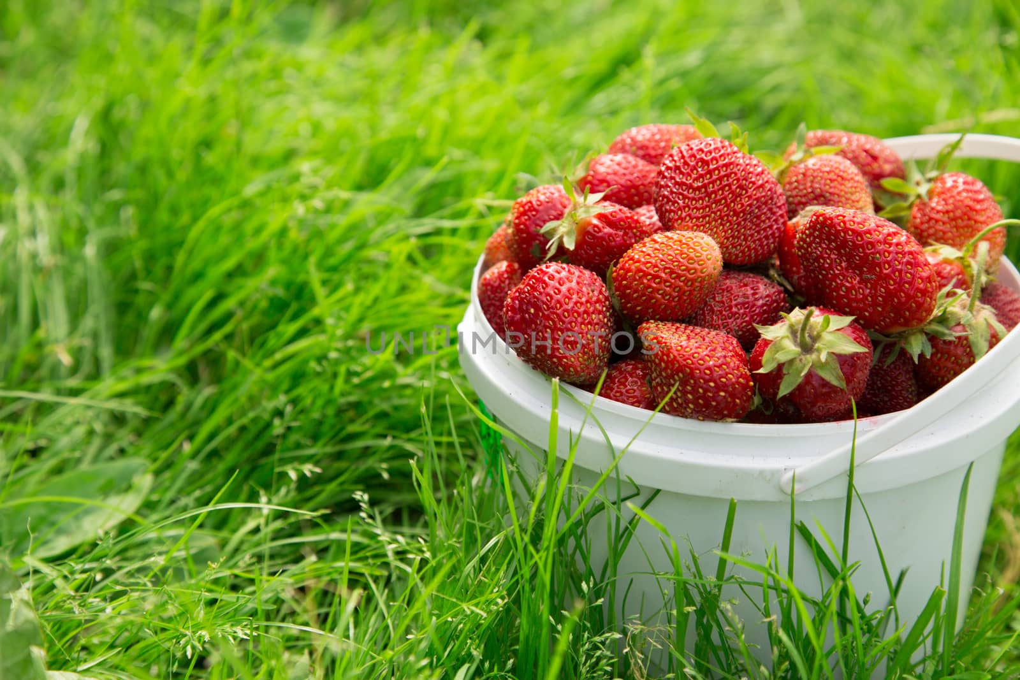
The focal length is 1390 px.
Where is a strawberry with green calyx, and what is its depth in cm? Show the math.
Location: (722, 195)
Opposite edges: (672, 150), (776, 246)
Apparent size = √((776 - 672)² + (246 - 150)²) = 142 px
Actual size ≈ 4.3 cm
Distance from the camera = focal length · actual size / apparent size = 1390 · 4.3 / 142 = 42.1 cm
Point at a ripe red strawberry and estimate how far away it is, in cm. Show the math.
Location: (867, 269)
Opposite edges: (805, 224), (931, 314)
Apparent size = √((931 - 805)² + (314 - 224)²) = 155 px
Actual size ≈ 4.5 cm
Distance from the camera = focal length · actual size / apparent size = 1390 · 4.5 / 155 = 40.4 cm
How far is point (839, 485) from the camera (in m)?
0.388
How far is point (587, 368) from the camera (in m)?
0.408
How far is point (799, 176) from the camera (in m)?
0.446
